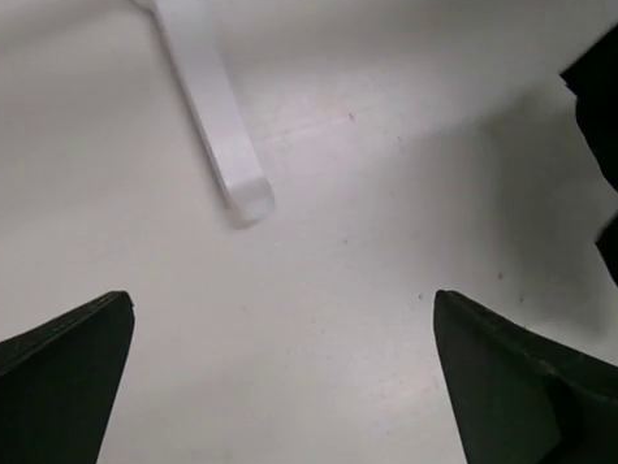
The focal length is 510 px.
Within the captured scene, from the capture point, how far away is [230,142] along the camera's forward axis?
35.3 centimetres

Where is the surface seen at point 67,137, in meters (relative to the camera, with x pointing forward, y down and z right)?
(0.349, -0.066, -0.167)

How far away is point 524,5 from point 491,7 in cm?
3.1

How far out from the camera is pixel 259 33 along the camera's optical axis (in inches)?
14.84

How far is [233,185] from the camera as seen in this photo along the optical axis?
13.91 inches

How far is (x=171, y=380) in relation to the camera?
0.36 metres

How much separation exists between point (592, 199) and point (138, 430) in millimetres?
404

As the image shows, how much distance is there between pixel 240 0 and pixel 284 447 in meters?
0.33

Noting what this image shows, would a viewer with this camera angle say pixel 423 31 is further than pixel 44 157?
Yes

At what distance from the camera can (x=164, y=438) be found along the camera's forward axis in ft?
1.17

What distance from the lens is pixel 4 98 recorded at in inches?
13.44

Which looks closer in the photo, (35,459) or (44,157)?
(35,459)

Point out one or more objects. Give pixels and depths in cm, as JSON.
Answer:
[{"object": "white table", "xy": [307, 423], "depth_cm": 37.8}]

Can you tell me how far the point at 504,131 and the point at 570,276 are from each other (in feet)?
0.43

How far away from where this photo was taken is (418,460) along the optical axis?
0.39m

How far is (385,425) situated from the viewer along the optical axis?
39.0 cm

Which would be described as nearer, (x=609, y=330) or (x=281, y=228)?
(x=281, y=228)

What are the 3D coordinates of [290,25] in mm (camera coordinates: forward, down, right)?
(382, -154, -14)
